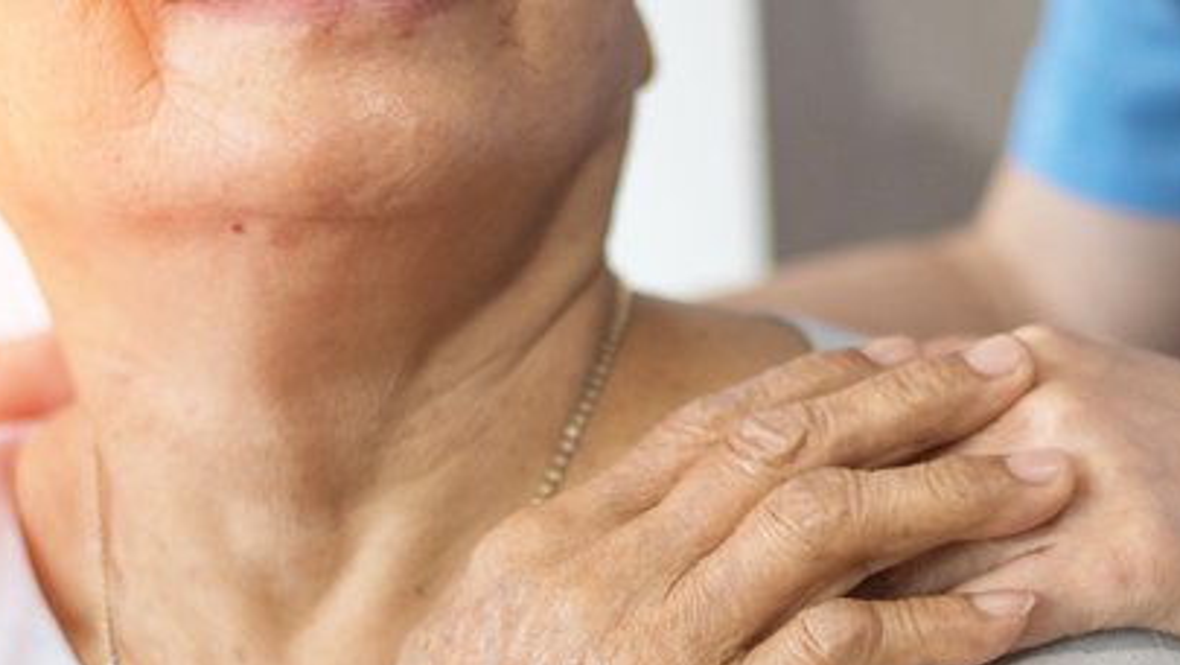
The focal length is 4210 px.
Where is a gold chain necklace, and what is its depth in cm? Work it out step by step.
Location: (543, 494)
Endpoints: (106, 640), (624, 336)
Apparent size = √((624 − 106)² + (640 − 336)²) = 601 px
Real size ≈ 14.0 cm
Depth = focal length × real size ÷ apparent size = 4210 × 14.0 ÷ 601 = 98.1 cm
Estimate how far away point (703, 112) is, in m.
1.44
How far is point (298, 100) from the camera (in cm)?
89.3
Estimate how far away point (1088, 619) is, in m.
0.89
